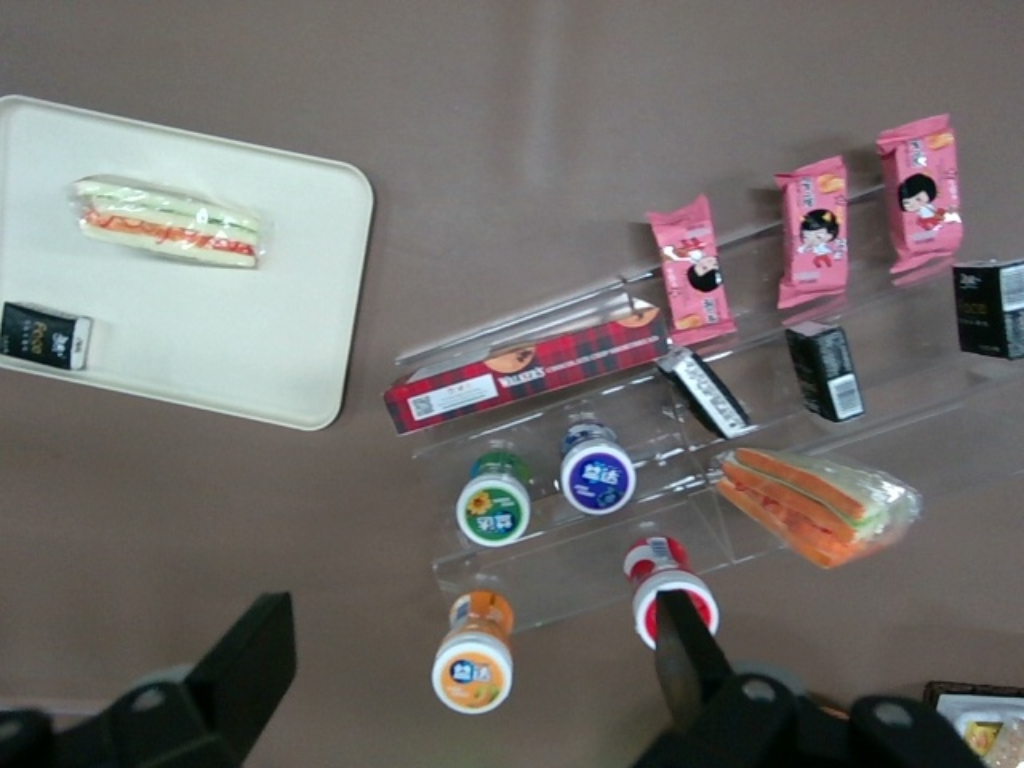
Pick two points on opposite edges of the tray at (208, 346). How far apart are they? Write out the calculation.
Physical size ≈ 27.1 cm
Opposite edges: (141, 396), (196, 132)
Size in the image = sqrt((196 - 141)^2 + (396 - 132)^2) = 270 px
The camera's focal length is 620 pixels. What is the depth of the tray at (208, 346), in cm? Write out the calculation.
Depth = focal length * physical size / size in the image = 620 * 27.1 / 270 = 62.2 cm
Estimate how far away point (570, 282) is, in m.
0.604
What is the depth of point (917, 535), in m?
0.636
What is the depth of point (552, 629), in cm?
66.5
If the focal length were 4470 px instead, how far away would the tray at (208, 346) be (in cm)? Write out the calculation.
Depth = focal length * physical size / size in the image = 4470 * 27.1 / 270 = 448.7 cm
